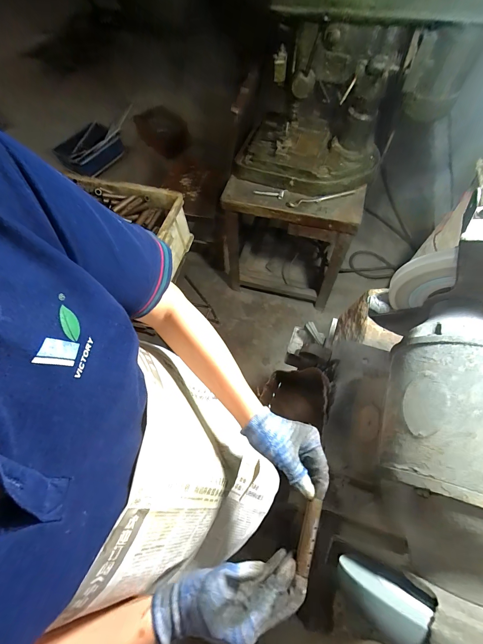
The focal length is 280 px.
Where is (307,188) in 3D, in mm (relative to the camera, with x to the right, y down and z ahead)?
(247, -495, 1036)

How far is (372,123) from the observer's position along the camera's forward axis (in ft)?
3.29

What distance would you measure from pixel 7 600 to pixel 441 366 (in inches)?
17.06

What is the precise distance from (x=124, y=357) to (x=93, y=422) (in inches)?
2.30

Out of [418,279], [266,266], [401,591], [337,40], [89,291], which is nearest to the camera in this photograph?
[89,291]

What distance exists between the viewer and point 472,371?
12.60 inches

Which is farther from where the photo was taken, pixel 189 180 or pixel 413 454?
pixel 189 180

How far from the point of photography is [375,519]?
0.48 meters

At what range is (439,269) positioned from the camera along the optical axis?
1.323ft

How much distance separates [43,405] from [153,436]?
0.479 feet

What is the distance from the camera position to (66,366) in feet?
0.64

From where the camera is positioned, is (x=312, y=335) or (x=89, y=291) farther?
(x=312, y=335)

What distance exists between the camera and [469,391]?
1.026ft

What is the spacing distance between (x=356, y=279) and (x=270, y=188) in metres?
0.88

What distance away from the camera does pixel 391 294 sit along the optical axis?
1.623 feet

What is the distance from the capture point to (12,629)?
171 millimetres

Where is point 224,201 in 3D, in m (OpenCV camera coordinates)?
(-0.064, -0.462, 1.065)

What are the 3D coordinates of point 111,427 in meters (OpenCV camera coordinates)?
(-0.111, 0.090, 0.238)

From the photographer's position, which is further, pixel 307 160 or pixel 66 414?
pixel 307 160

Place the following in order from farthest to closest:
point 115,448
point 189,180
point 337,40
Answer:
point 189,180
point 337,40
point 115,448

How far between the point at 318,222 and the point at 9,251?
1.02 metres

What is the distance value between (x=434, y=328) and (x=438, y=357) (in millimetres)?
60

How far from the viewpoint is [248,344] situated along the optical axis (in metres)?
1.48
